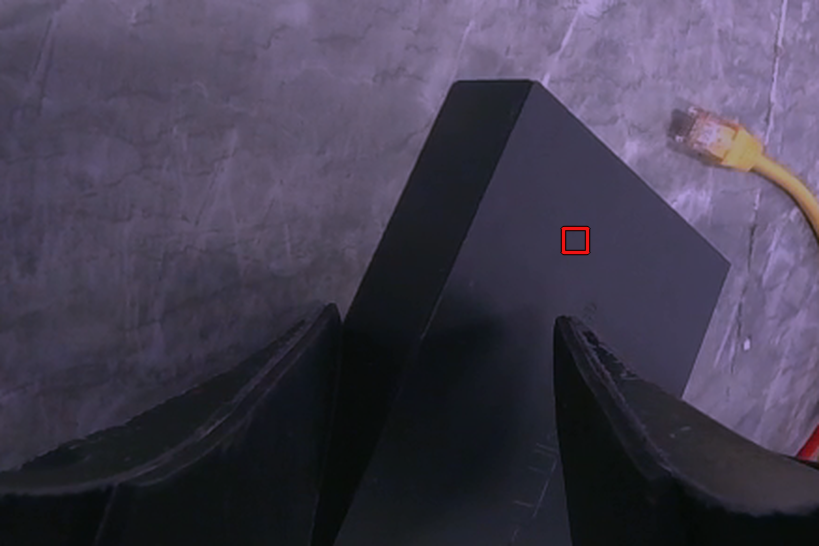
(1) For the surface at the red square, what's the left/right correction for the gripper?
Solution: 28 mm to the right
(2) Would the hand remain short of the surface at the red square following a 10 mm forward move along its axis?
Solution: yes
